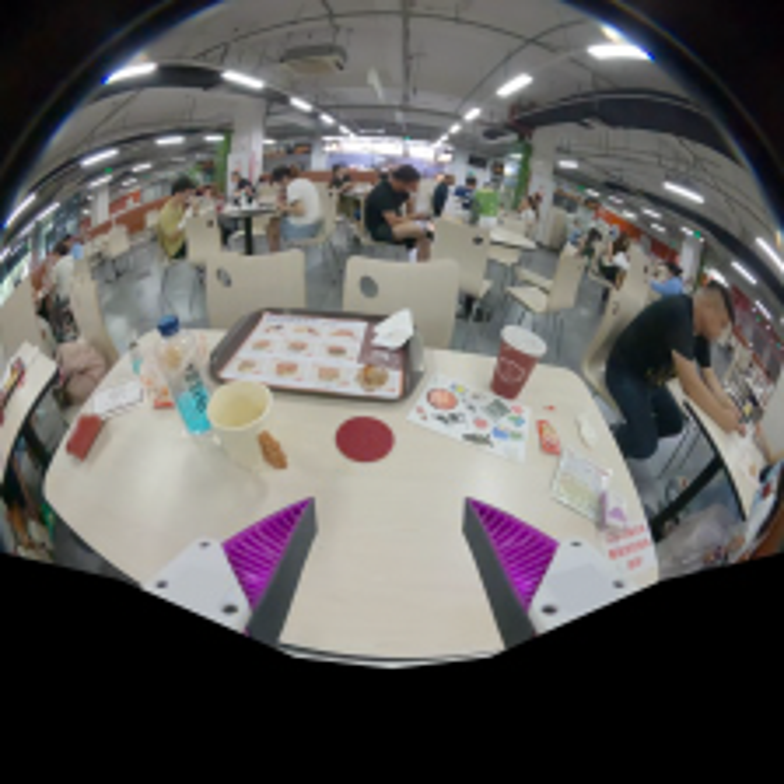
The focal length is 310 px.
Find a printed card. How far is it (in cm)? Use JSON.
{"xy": [467, 414], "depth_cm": 53.5}
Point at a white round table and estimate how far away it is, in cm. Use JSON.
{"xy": [386, 509], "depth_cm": 38.3}
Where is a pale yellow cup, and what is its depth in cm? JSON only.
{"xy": [239, 411], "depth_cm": 40.3}
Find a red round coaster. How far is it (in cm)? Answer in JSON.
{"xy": [365, 439], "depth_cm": 47.0}
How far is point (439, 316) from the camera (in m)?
0.905
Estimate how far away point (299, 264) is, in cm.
81.2
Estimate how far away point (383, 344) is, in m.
0.648
